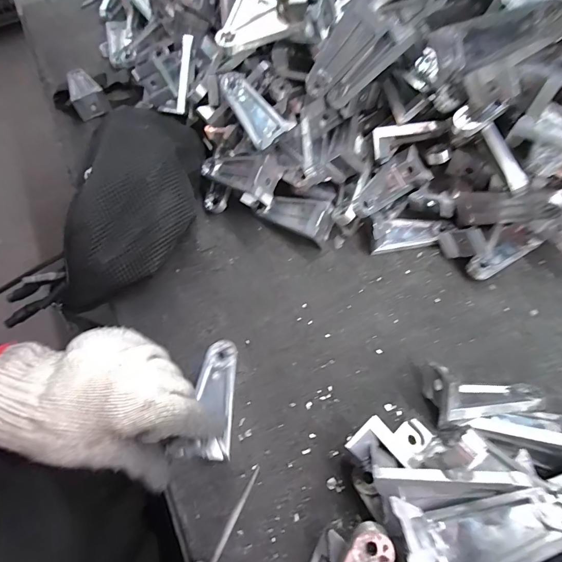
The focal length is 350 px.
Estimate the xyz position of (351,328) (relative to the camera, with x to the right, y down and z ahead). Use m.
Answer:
(0.070, 0.045, 0.346)

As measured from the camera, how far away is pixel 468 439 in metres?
0.273

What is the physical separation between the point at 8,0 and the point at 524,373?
2.728 m

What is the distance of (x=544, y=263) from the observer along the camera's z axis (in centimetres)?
36.9

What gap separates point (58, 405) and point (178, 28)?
46.6cm

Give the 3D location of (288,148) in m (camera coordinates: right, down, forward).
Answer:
(0.009, -0.150, 0.386)

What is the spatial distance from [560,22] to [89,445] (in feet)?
1.480

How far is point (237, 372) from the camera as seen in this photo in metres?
0.328

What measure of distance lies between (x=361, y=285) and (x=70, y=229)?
28.4cm

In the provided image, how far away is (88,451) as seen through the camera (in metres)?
0.238

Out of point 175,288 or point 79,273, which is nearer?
point 79,273

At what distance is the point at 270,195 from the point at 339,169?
81 mm

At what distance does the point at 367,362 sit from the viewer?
12.97 inches

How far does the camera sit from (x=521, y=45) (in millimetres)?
271

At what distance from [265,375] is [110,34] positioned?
2.038ft

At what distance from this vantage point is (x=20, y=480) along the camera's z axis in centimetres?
33.9

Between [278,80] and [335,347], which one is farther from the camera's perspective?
[278,80]

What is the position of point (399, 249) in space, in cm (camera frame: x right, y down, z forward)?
(12.9, -3.5, 37.9)

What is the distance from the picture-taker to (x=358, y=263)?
14.99 inches

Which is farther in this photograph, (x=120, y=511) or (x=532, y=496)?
(x=120, y=511)

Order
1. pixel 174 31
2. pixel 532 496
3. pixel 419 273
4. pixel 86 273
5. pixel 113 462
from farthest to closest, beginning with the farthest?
pixel 174 31 → pixel 419 273 → pixel 86 273 → pixel 113 462 → pixel 532 496

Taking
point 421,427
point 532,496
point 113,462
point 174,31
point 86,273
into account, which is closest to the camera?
point 532,496

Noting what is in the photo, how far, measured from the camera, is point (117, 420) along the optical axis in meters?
0.227
